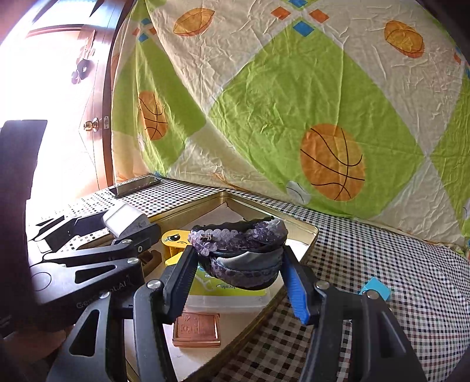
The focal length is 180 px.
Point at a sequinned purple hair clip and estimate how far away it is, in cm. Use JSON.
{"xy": [242, 254], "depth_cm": 9.6}
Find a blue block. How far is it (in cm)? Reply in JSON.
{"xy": [374, 284], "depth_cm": 16.3}
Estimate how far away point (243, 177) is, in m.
0.458
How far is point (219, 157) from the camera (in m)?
0.456
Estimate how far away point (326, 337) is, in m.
0.043
